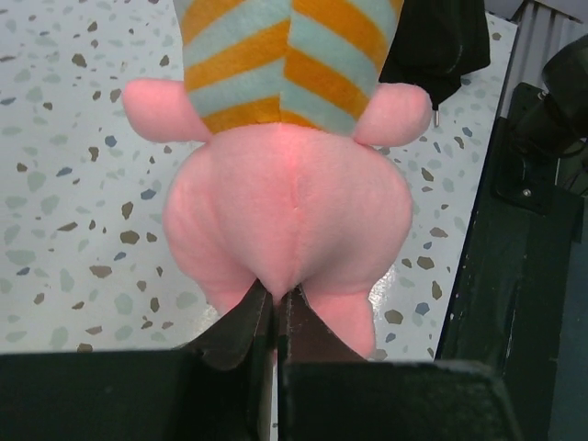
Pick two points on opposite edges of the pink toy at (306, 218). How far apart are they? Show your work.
Actual size: about 9.9 cm
Opposite edges: (164, 216), (411, 221)
Size in the image = sqrt((411 - 164)^2 + (221 - 216)^2) = 247 px
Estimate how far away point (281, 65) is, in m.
0.110
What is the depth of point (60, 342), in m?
0.310
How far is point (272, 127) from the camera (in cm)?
11.6
